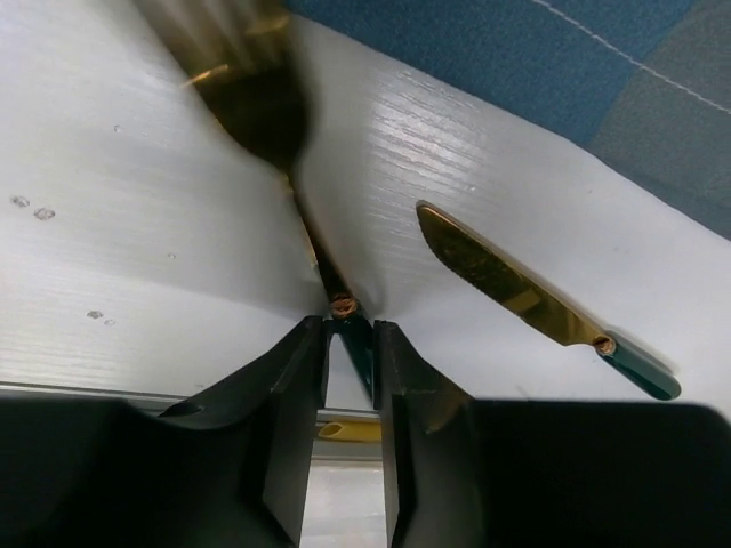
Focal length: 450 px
Q: What distance separates the spot at (136,170) from the camera? Reply in plain English.
A: The z-distance from the camera to the spot at (136,170) is 101 mm.
Q: I want to know how far the spot at (672,162) is from the camera. Reply in plain English.
A: In this image, the depth of the spot at (672,162) is roughly 121 mm.
Q: What is the distance between the camera and the spot at (111,274)? Reply in plain English.
A: From the lens, the spot at (111,274) is about 123 mm away.
Q: Which is the more faraway one, the spot at (682,315) or the spot at (440,43)? Reply in plain English.
A: Checking the spot at (682,315) against the spot at (440,43), the farther from the camera turns out to be the spot at (682,315).
Q: I'm wondering how far the spot at (111,274) is from the spot at (672,162). Reply in plain English.
A: Between the spot at (672,162) and the spot at (111,274), the distance is 157 mm.
